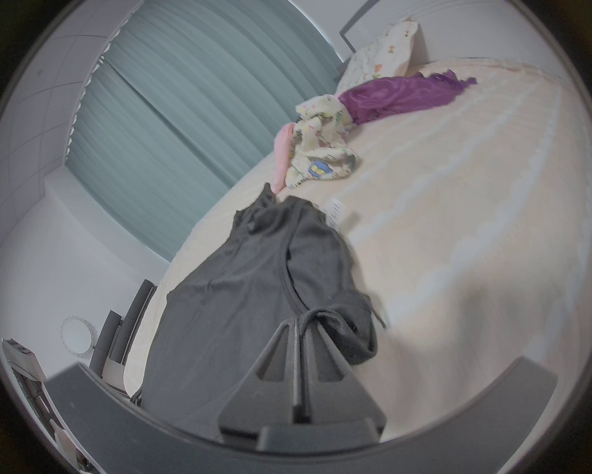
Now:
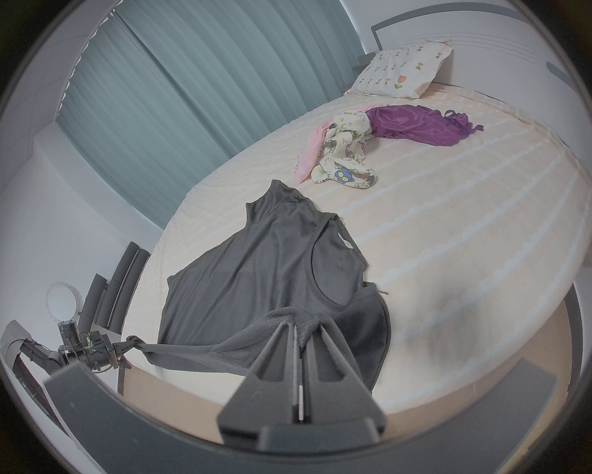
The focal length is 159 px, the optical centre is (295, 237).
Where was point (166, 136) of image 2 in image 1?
[168, 175]
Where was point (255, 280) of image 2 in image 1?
[213, 317]
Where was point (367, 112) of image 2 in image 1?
[340, 97]
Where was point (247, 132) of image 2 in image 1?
[244, 162]
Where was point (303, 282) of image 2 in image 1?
[257, 321]
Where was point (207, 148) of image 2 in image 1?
[208, 182]
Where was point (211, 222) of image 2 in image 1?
[198, 253]
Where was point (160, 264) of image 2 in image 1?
[158, 300]
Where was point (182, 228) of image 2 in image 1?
[180, 262]
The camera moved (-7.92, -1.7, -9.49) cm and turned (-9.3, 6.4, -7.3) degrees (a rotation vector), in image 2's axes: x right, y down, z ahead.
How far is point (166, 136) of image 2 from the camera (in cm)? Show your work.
Same point in image 1: (168, 175)
Lens distortion: too large to triangulate
Depth by eye ~ 118.0 cm
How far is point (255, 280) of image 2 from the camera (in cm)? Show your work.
Same point in image 1: (213, 317)
Lens distortion: too large to triangulate
Depth by eye ~ 30.2 cm
